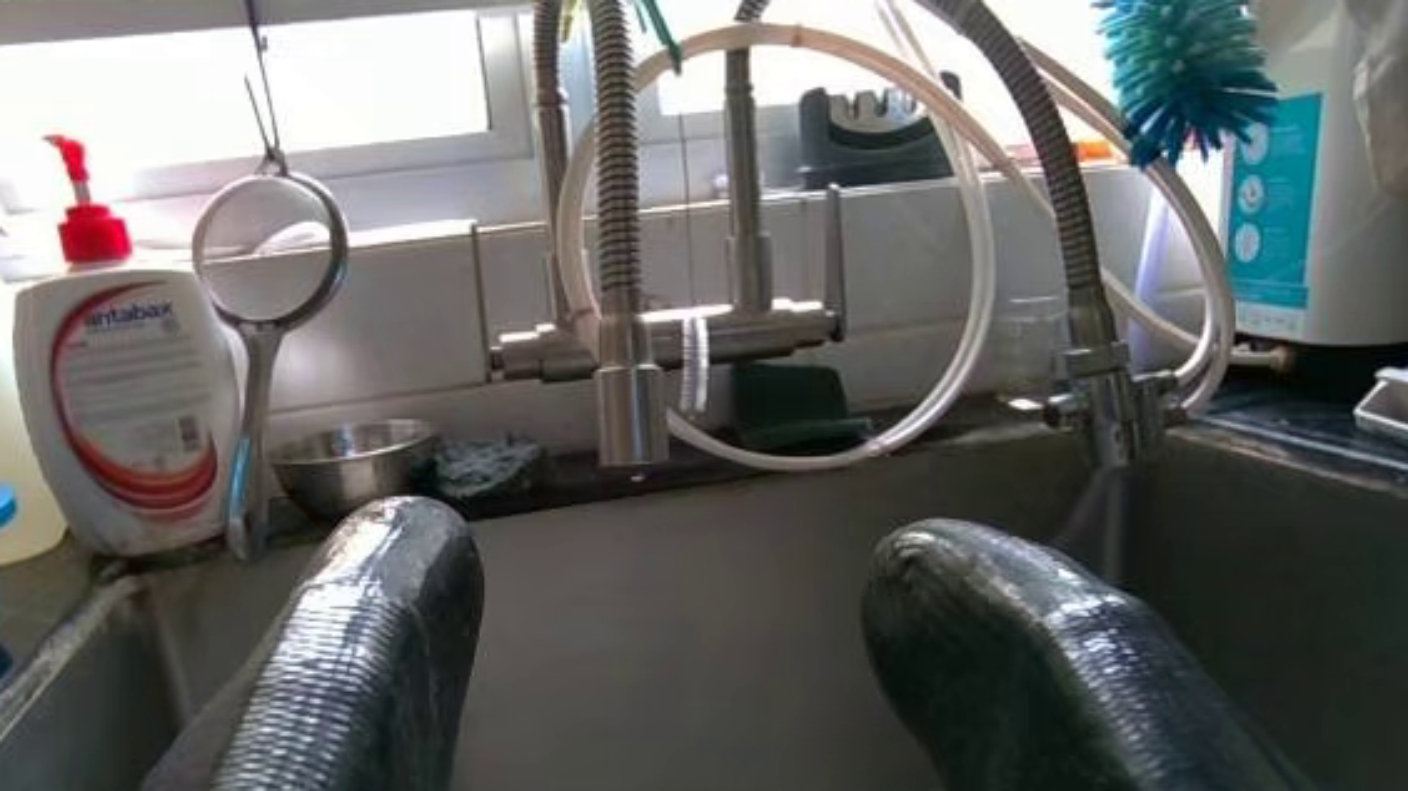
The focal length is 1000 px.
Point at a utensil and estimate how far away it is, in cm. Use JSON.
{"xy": [340, 470], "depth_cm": 48.2}
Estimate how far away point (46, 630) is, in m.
0.398
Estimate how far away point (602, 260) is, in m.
0.337
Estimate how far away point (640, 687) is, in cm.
54.3
